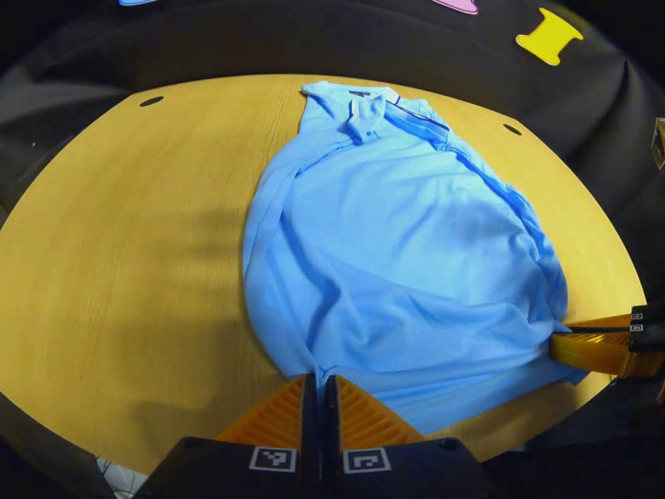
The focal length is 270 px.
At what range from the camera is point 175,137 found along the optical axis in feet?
0.91

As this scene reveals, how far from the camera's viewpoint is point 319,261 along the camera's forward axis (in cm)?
18.0

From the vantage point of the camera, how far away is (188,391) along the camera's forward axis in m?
0.12

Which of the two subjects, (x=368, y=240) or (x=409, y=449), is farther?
(x=368, y=240)

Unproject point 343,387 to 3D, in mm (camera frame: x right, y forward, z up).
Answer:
(5, 117, -78)

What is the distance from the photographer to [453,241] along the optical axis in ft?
0.69

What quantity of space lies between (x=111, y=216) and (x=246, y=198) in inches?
5.64

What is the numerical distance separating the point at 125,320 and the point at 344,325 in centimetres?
15.5

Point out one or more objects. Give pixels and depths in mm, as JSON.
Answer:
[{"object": "light blue polo shirt", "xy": [391, 249], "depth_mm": 200}, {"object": "wooden table", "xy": [126, 249], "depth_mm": 174}]

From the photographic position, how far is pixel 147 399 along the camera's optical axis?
0.363ft

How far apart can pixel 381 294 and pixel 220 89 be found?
20.28 inches

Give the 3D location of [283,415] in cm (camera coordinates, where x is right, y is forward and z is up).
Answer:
(-2.0, 8.9, -7.7)

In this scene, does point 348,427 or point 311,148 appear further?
point 311,148

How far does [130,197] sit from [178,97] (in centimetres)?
34.8

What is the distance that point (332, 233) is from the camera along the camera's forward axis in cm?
20.3

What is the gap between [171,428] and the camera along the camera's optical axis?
0.336 ft

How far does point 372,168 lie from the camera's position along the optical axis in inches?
10.20

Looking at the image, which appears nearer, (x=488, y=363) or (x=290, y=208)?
(x=488, y=363)
